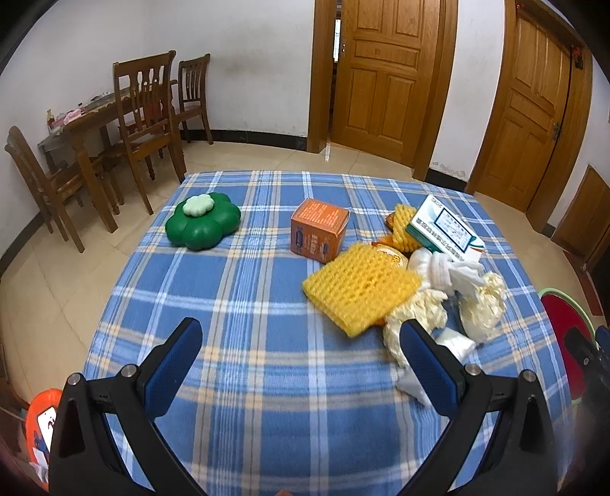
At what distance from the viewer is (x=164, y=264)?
0.769 feet

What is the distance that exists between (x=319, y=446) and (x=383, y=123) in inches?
81.52

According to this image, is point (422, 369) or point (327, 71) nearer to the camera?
point (422, 369)

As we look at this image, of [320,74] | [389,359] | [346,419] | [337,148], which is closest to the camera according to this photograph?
[346,419]

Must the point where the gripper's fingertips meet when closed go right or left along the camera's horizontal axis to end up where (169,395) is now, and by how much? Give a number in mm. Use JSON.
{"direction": "left", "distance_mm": 49}

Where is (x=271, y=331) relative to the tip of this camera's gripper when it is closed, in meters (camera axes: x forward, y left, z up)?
(0.059, 0.026, -0.032)

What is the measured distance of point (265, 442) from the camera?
124mm

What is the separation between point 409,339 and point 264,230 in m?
0.219

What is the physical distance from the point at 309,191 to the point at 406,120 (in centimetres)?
174.3

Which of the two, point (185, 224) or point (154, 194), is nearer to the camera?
point (185, 224)

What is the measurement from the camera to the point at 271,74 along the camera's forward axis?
4.736 feet

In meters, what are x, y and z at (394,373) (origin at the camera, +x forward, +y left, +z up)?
(0.163, -0.075, -0.099)

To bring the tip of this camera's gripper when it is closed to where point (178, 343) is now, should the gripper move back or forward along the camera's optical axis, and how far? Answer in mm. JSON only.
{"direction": "back", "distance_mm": 50}

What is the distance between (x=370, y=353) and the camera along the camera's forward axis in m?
0.176

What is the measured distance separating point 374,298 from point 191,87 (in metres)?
2.393

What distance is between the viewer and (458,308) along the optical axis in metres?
0.205

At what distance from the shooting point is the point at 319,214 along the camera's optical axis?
22.9 centimetres

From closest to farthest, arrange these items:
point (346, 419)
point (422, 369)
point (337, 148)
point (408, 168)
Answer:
1. point (422, 369)
2. point (346, 419)
3. point (408, 168)
4. point (337, 148)

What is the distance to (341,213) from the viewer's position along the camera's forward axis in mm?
234

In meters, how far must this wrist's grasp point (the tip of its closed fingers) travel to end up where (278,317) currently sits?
0.075

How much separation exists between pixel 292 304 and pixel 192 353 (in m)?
0.125

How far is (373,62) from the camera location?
1.341m

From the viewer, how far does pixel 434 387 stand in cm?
6.7

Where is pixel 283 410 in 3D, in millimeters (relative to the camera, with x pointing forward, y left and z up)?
(143, 14, -115)

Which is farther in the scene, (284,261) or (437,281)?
(284,261)

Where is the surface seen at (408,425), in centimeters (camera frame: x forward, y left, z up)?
(13.0, -8.2, -13.3)

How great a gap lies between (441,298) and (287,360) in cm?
13.3
